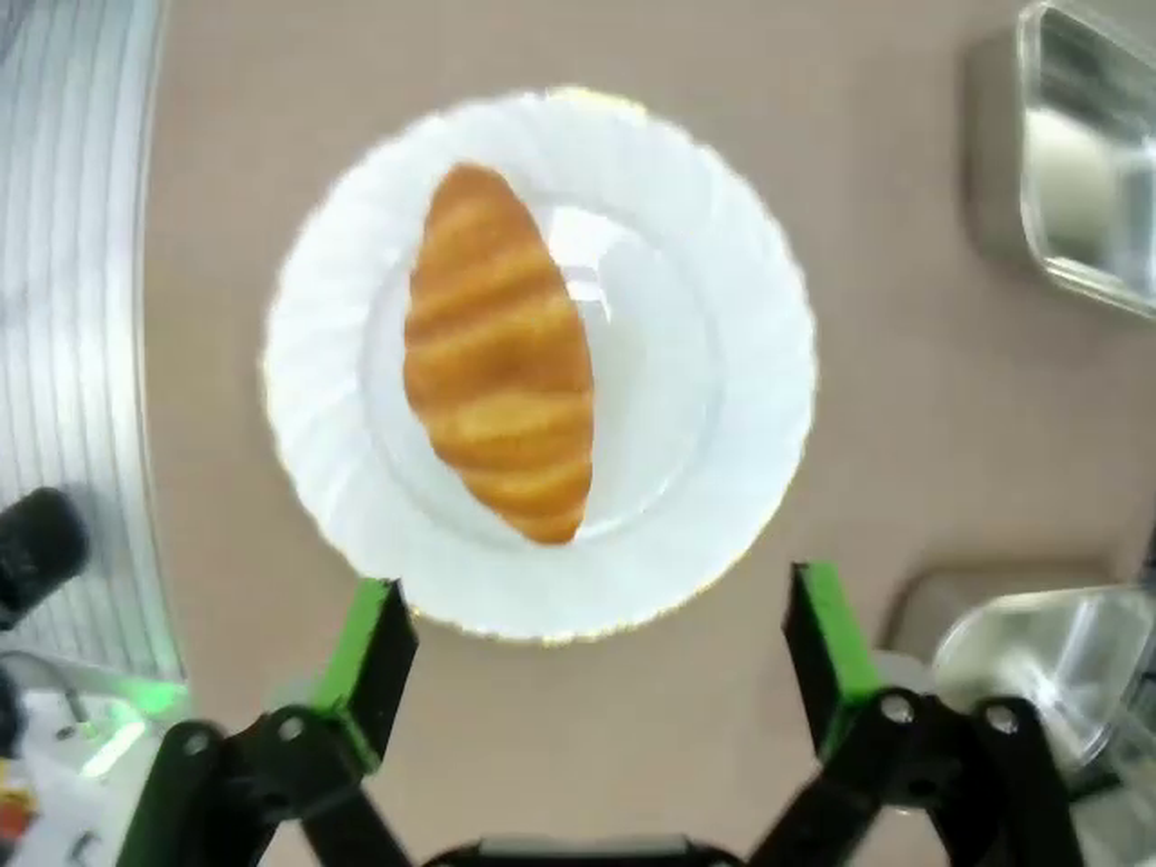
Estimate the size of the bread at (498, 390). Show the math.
Actual span ≈ 12.5 cm
Edges: (498, 176), (498, 513)
Span in pixels = 513 - 176 = 337 px
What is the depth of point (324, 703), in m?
0.096
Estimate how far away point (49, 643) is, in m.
0.447
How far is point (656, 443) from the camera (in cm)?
26.4
